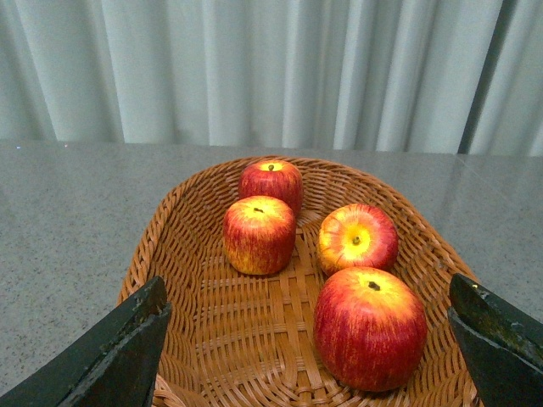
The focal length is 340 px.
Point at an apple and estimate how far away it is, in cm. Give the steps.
Position in the image: (370, 330)
Endpoints: (370, 267), (370, 391)
Size in the image = 391 − 267 = 124 px
Physical size ≈ 7.4 cm
Depth = focal length × physical size ÷ size in the image = 340 × 7.4 ÷ 124 = 20.3 cm
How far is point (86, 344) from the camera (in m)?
0.069
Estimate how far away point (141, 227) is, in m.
0.401
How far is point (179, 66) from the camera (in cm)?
62.7
